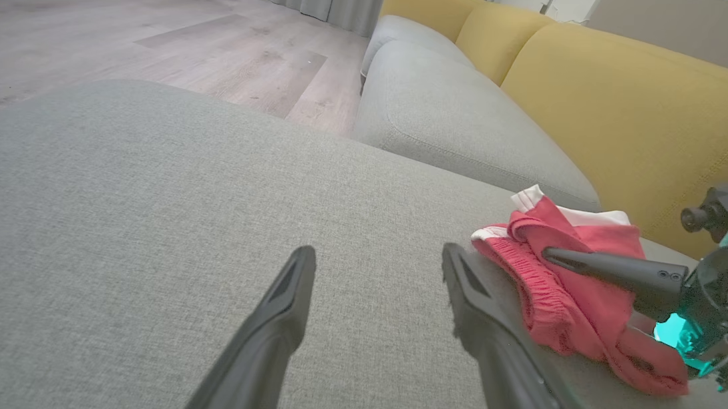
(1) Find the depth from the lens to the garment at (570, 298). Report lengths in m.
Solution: 0.214
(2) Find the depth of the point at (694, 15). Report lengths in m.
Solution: 1.022
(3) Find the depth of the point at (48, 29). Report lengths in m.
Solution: 1.290
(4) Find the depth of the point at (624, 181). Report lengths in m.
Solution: 0.732
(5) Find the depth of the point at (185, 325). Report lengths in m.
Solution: 0.174
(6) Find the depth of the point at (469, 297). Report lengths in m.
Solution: 0.079
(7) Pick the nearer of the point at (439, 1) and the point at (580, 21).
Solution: point at (580, 21)
